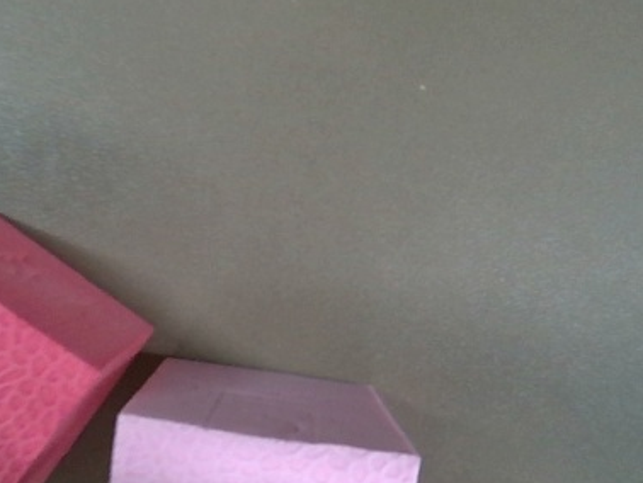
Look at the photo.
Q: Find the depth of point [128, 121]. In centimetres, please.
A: 18.4
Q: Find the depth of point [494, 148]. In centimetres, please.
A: 19.3
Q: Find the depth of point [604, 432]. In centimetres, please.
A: 19.6
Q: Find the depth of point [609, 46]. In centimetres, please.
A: 19.5
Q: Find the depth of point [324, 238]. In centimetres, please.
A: 18.9
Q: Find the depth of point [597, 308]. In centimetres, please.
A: 19.5
